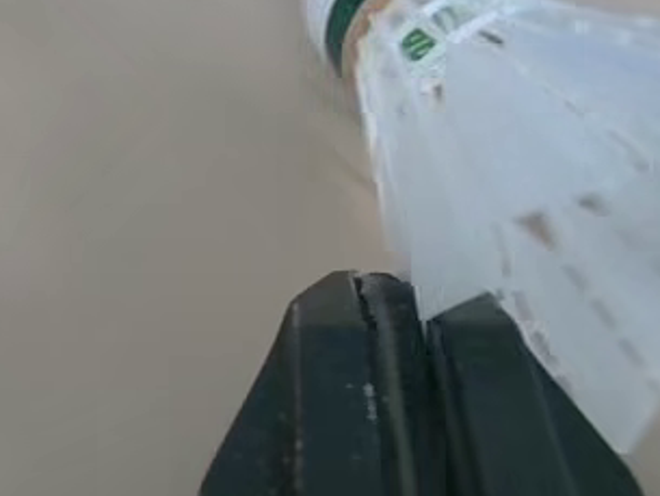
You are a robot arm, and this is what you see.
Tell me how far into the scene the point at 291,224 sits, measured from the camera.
Maybe 116 millimetres.
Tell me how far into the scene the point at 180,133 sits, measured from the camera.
Maybe 120 millimetres.
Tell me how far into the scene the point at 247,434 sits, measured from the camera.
Maybe 66 millimetres.
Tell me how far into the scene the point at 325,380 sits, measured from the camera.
Maybe 68 millimetres.
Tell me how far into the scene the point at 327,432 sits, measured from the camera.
Maybe 64 millimetres.
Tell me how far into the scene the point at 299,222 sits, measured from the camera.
Maybe 117 millimetres.
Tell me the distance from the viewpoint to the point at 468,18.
About 122 millimetres.
